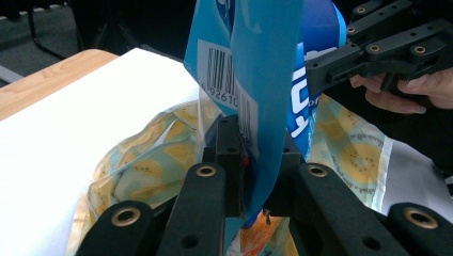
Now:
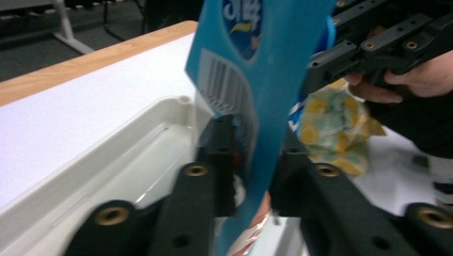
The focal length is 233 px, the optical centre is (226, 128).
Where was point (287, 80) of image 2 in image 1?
moved
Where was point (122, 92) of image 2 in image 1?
out of view
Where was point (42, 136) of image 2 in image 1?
out of view
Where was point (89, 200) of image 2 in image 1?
out of view
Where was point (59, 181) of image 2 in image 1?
out of view
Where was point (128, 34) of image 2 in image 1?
[67, 48]
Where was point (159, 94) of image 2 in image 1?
out of view
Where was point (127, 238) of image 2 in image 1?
on the gripper
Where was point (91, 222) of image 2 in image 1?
on the gripper
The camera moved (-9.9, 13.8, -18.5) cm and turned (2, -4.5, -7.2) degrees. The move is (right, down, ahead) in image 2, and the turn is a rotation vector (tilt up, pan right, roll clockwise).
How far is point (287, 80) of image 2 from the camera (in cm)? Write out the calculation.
Same point in image 1: it moved, so can't triangulate
Depth by eye ≈ 6.4 cm
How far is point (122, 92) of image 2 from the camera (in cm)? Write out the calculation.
Same point in image 1: out of view, so can't triangulate
Depth by eye ≈ 33.8 cm
